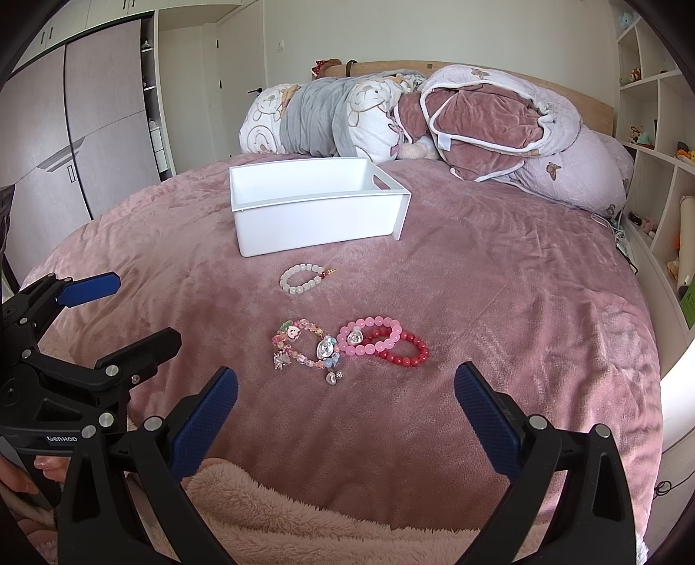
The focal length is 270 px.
1. For the log: distance between the surface at (380, 239) and the surface at (309, 264) (inches)? Leave out the unit.
5.8
2. Is the surface at (323, 147) in excess of 90 inches from the lens?
No
3. Under 23 inches from the camera, the surface at (342, 72)?
No
